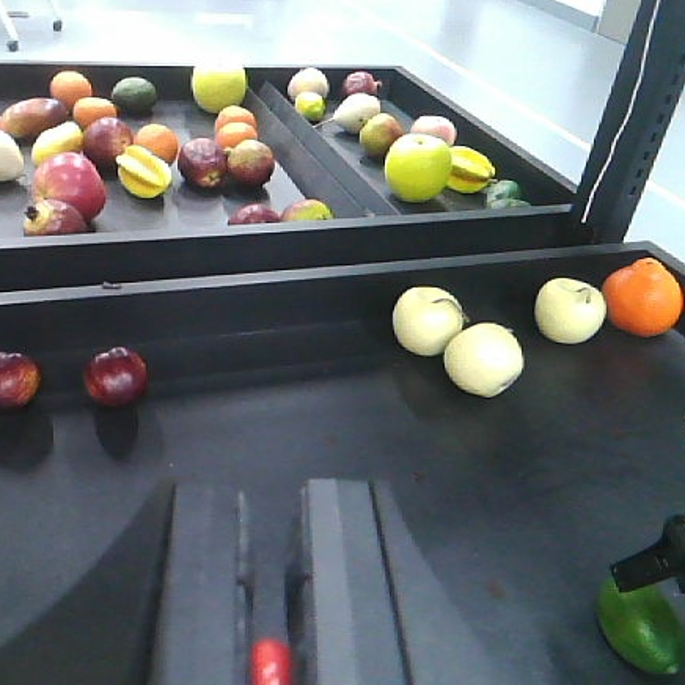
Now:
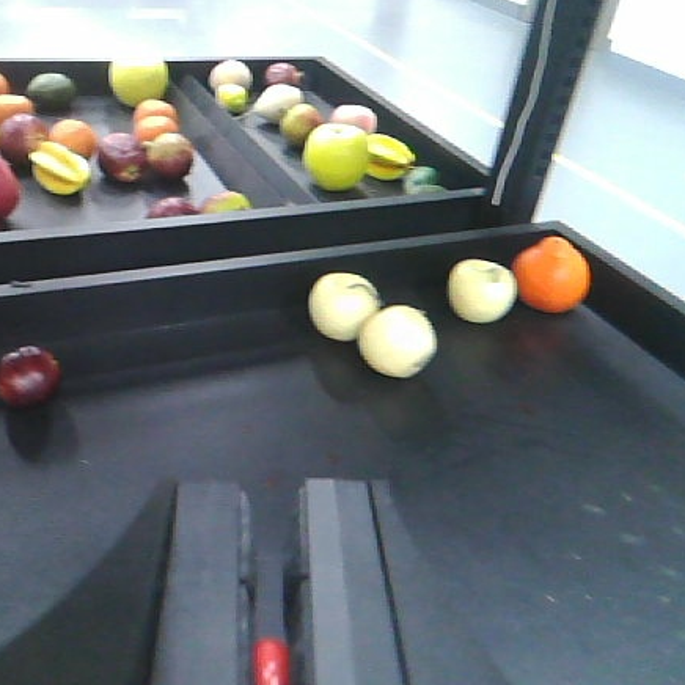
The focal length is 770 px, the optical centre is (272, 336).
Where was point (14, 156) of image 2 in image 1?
[101, 159]
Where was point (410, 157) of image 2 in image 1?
[492, 171]
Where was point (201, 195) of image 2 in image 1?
[283, 203]
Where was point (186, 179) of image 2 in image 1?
[266, 186]
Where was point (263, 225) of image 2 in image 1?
[345, 235]
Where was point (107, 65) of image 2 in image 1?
[189, 70]
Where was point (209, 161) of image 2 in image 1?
[288, 168]
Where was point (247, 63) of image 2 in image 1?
[324, 71]
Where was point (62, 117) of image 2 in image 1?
[144, 121]
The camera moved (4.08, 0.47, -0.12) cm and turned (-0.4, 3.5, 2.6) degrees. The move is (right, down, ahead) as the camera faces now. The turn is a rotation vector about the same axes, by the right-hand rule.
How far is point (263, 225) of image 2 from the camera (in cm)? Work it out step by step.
In image 1: (345, 235)
Lens distortion: small
Without the rotation = (345, 235) rotated by (0.4, -3.5, -2.6) degrees = (293, 228)
Shift in x = 293 - 263 = 30 px
Pixels from centre = 293 - 272 = 21 px
Depth = (focal length × move right - pixels from centre × move ahead) / shift = (770 × 4.08 - 21 × (-0.12)) / 30 = (3141.6 - (-2.52)) / 30 = 3144.12 / 30 = 104.8 cm
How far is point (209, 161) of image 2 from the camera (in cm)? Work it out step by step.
In image 1: (288, 168)
Lens distortion: small
Without the rotation = (288, 168) rotated by (0.4, -3.5, -2.6) degrees = (233, 163)
Shift in x = 233 - 209 = 24 px
Pixels from centre = 233 - 272 = -39 px
Depth = (focal length × move right - pixels from centre × move ahead) / shift = (770 × 4.08 - (-39) × (-0.12)) / 24 = (3141.6 - 4.68) / 24 = 3136.92 / 24 = 130.7 cm
